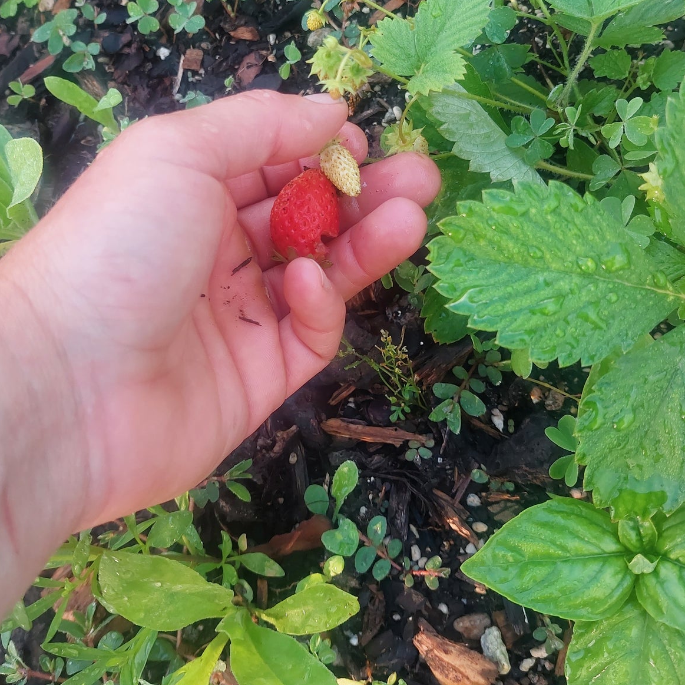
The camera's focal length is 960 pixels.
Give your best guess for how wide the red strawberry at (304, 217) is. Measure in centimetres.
About 2.3 cm
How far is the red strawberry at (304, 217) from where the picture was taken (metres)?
About 0.320 m
